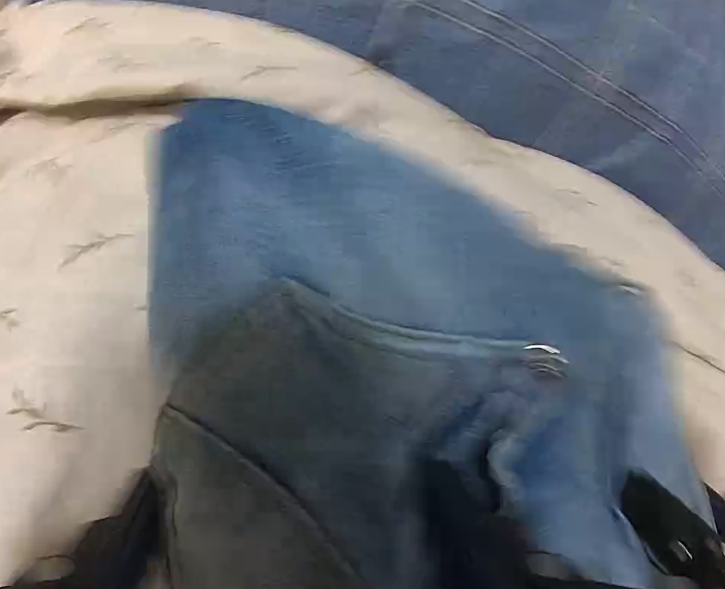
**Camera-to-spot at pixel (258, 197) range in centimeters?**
12.4

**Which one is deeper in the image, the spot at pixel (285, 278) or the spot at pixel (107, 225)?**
spot at pixel (107, 225)

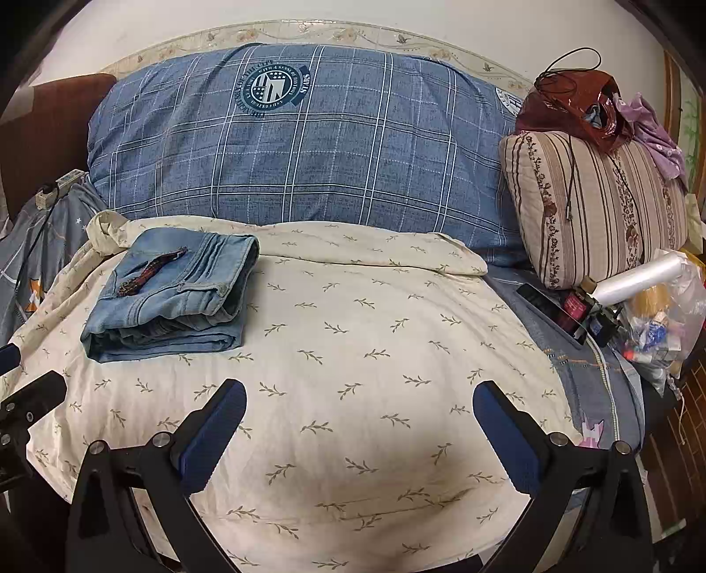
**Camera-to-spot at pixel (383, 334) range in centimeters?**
30.3

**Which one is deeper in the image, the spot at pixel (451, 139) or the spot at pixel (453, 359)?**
spot at pixel (451, 139)

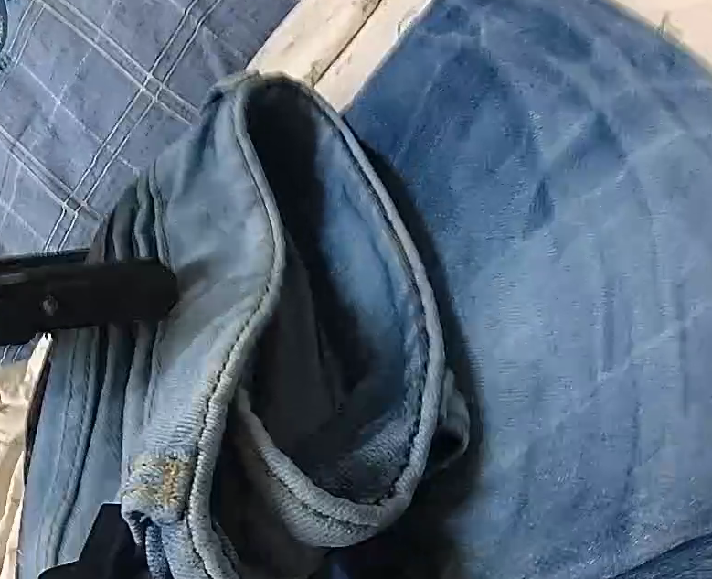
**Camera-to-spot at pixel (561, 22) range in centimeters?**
13.3

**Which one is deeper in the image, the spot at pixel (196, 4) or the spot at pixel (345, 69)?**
spot at pixel (196, 4)

